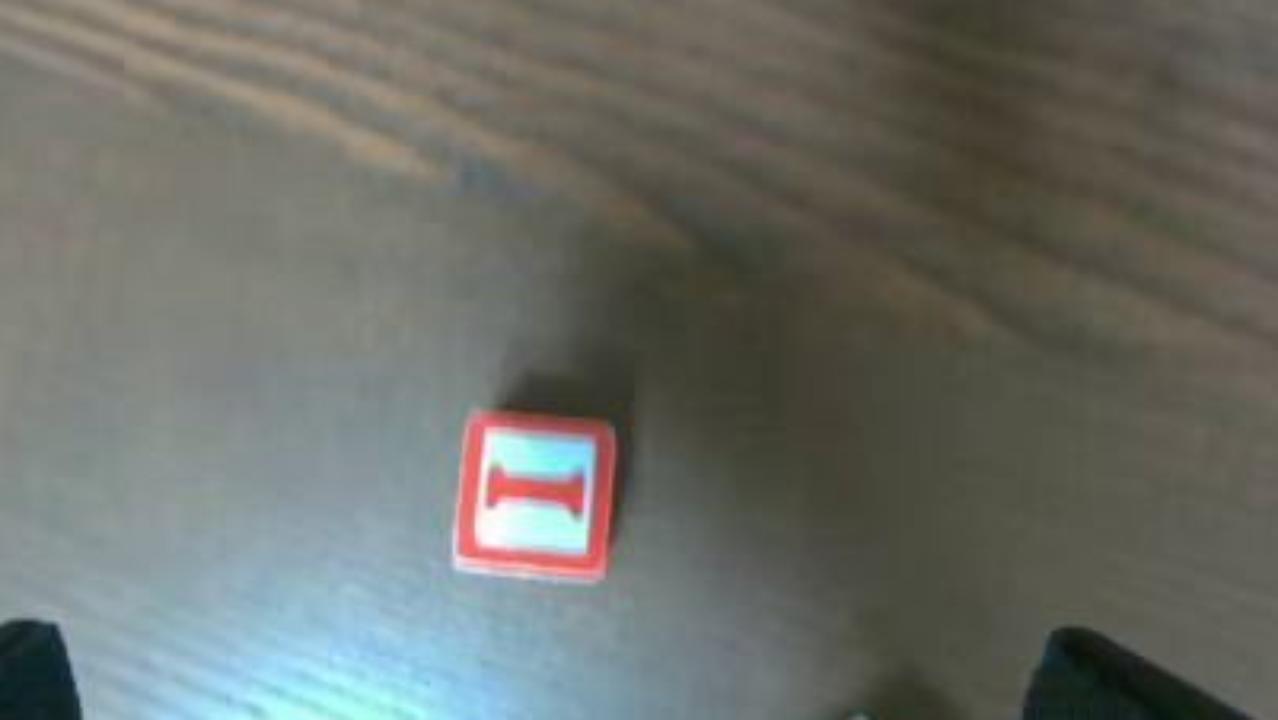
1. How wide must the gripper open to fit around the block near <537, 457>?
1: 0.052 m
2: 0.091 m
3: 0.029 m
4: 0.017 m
3
